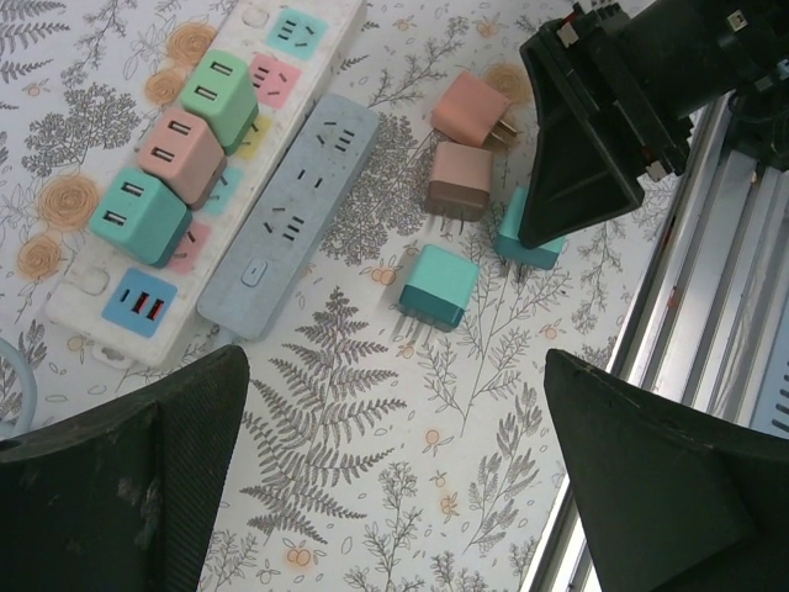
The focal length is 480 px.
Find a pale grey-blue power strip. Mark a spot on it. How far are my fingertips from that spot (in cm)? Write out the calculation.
Where the fingertips would meet: pixel (393, 358), depth ~ 14.9 cm
Pale grey-blue power strip: pixel (280, 234), depth ~ 30.4 cm
Forward = object depth - fingertip depth = 30.4 - 14.9 = 15.5 cm
Right of the fingertips ~ -7.0 cm
Down from the fingertips ~ -5.8 cm
Distance = sqrt(forward**2 + right**2 + down**2) = sqrt(15.5**2 + (-7.0)**2 + (-5.8)**2) = 18.0 cm
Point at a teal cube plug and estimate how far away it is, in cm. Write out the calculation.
Position in the image: (141, 216)
Opposite edges: (105, 195), (181, 239)
Size in the image = sqrt((181 - 105)**2 + (239 - 195)**2) = 88 px
Real size ~ 4.6 cm
Depth = focal length * real size / size in the image = 480 * 4.6 / 88 = 25.1 cm
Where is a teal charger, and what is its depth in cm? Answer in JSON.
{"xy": [540, 258], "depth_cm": 31.9}
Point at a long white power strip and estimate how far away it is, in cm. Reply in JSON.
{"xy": [277, 31], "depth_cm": 33.3}
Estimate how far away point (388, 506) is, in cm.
30.0
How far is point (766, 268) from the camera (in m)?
0.354
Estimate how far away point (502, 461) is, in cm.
31.1
